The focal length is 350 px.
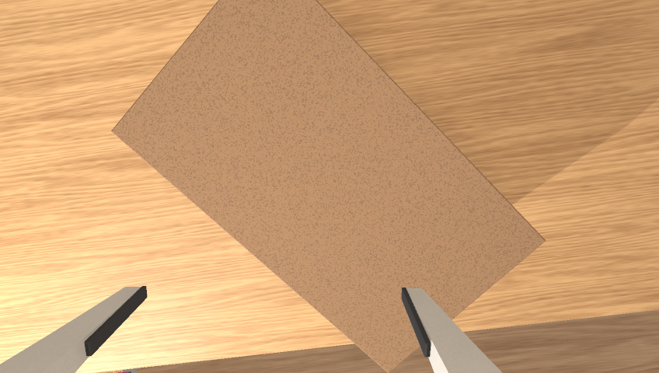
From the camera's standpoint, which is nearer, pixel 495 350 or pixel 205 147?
pixel 205 147

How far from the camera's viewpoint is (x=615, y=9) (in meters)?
0.289

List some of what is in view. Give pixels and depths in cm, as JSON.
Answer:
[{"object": "box", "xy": [325, 170], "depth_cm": 22.2}]

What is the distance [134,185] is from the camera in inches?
12.86

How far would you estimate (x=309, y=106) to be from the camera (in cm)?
21.3

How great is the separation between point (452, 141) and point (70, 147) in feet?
1.133

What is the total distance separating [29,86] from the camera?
1.011ft

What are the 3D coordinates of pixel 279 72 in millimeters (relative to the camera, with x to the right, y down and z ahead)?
(-30, -68, 209)

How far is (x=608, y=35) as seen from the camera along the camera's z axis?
29.4 centimetres

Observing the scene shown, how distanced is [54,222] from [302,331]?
0.262 metres

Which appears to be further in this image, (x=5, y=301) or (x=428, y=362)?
(x=428, y=362)

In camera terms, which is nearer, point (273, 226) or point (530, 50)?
point (273, 226)

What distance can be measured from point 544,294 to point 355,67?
0.978 feet

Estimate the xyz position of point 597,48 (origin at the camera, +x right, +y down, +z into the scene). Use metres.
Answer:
(0.226, -0.116, 0.296)

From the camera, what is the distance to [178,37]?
0.977 ft

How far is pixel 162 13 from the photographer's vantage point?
0.294 meters

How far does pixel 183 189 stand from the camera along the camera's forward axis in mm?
225

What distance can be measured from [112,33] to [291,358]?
76.0 cm
